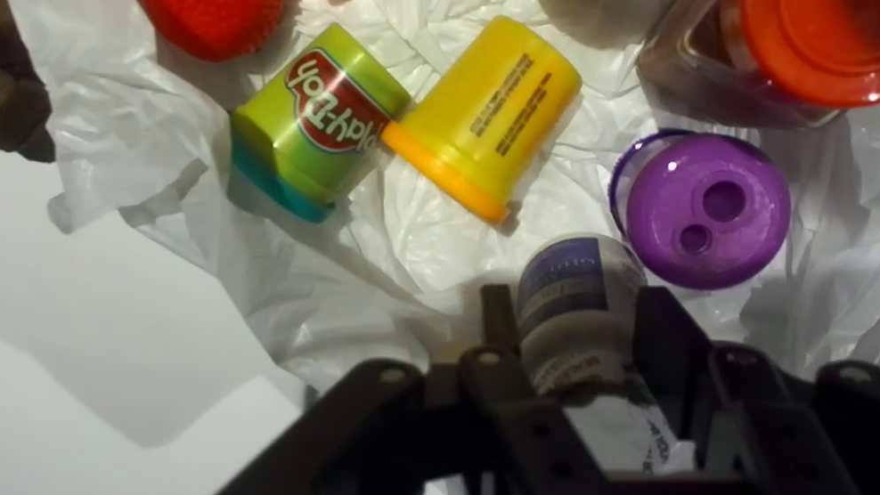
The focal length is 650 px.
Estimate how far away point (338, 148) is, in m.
0.21
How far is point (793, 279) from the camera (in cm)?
22.3
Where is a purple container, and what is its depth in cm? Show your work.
Position in the image: (709, 213)
Opposite edges: (689, 287), (708, 134)
Size in pixels = √((708 - 689)² + (287 - 134)²) = 154 px
Physical size ≈ 4.4 cm
Depth = focal length · physical size / size in pixels = 650 · 4.4 / 154 = 18.6 cm
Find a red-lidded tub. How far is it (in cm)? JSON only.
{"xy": [859, 4], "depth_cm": 12.5}
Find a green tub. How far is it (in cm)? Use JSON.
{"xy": [322, 114], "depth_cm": 21.0}
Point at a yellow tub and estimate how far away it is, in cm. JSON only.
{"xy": [500, 107], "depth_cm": 20.3}
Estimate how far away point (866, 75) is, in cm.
12.7
